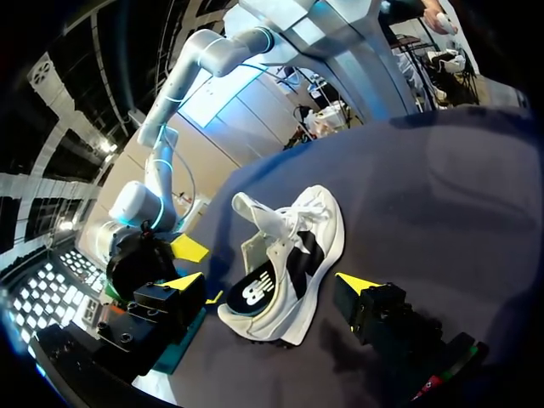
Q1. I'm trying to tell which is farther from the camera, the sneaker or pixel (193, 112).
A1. pixel (193, 112)

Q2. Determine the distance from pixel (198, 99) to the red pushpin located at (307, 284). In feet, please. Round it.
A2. I'd need a view that shows the red pushpin, and this one doesn't.

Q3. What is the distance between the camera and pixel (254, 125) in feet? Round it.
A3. 8 feet

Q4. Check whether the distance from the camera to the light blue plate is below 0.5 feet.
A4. I don't see the light blue plate anywhere in the frame.

